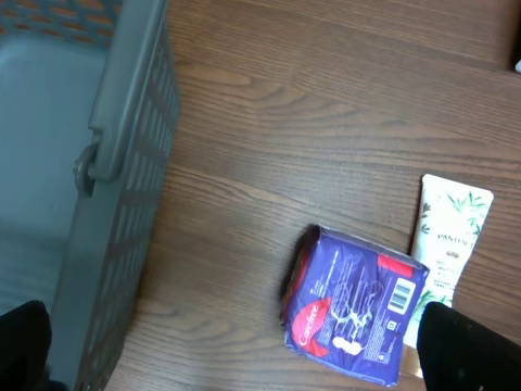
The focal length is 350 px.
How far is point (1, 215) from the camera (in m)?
0.416
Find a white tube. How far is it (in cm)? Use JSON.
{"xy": [455, 206], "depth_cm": 38.3}
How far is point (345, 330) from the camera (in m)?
0.344
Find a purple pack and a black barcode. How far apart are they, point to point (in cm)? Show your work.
Purple pack: at (358, 281), depth ≈ 34.7 cm
Black barcode: at (404, 289), depth ≈ 34.8 cm
Gap in the image plane ≈ 4.7 cm
Depth gap = 34.8 - 34.7 = 0.1 cm
Total distance = sqrt(gap in the image plane^2 + depth gap^2) = sqrt(4.7^2 + 0.1^2) = 4.7 cm
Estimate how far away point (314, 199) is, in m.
0.410
